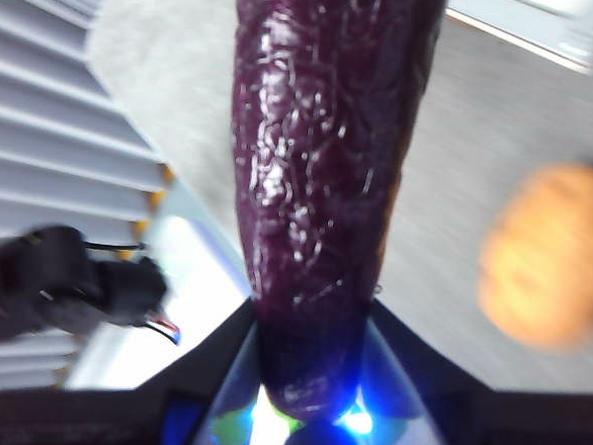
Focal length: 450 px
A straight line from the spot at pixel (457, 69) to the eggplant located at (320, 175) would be 26 centimeters long.
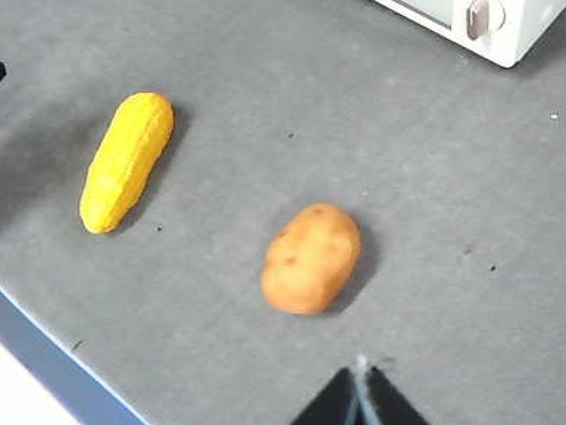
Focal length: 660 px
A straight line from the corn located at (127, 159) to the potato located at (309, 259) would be 18 centimeters long.
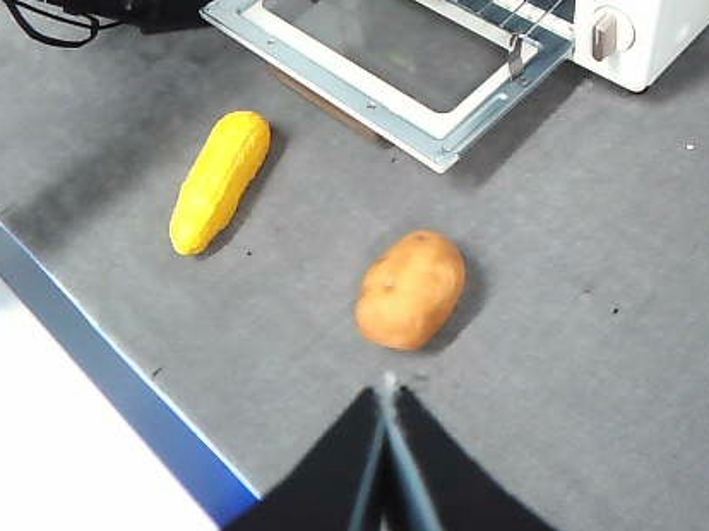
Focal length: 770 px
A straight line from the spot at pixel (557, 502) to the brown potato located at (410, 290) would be 16 centimeters long.
